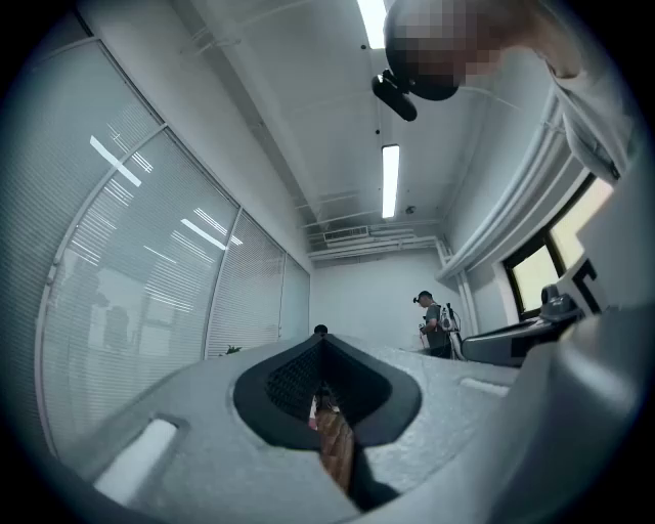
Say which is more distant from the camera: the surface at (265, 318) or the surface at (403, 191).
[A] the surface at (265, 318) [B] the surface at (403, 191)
[B] the surface at (403, 191)
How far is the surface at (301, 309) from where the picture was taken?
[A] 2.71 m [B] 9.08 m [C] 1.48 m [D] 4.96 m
[A] 2.71 m
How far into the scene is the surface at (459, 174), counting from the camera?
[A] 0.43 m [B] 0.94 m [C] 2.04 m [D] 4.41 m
[C] 2.04 m
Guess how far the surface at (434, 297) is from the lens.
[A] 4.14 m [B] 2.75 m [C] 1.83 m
[B] 2.75 m
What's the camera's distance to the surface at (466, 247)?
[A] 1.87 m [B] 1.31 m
[A] 1.87 m
